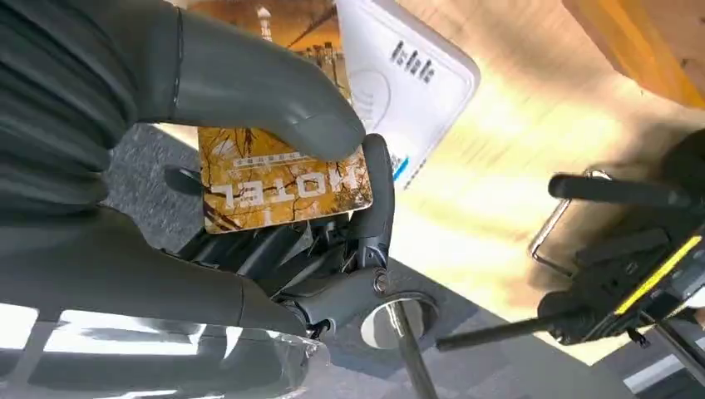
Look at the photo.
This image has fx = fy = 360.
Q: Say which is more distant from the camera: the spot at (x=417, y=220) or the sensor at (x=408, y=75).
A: From the camera's viewpoint, the farther of the spot at (x=417, y=220) and the sensor at (x=408, y=75) is the spot at (x=417, y=220).
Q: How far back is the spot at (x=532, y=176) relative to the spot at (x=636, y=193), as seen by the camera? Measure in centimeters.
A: The front-to-back separation from the spot at (x=636, y=193) back to the spot at (x=532, y=176) is 8.0 centimetres.
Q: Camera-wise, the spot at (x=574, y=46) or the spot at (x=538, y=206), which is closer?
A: The nearer to the camera, of the spot at (x=574, y=46) and the spot at (x=538, y=206), is the spot at (x=574, y=46).
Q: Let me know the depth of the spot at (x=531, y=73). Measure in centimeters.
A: Measured from the camera, the spot at (x=531, y=73) is 20.7 centimetres away.
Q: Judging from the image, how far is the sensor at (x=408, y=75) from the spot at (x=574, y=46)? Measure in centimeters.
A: A straight line from the sensor at (x=408, y=75) to the spot at (x=574, y=46) would be 11.3 centimetres long.
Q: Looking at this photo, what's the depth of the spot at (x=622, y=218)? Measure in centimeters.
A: The range from the camera to the spot at (x=622, y=218) is 30.3 centimetres.
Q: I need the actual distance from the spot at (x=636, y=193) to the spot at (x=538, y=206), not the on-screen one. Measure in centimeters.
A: The straight-line distance between the spot at (x=636, y=193) and the spot at (x=538, y=206) is 10.0 centimetres.
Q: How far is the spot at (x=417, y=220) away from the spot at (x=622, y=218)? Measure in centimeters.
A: The straight-line distance between the spot at (x=417, y=220) and the spot at (x=622, y=218) is 19.0 centimetres.
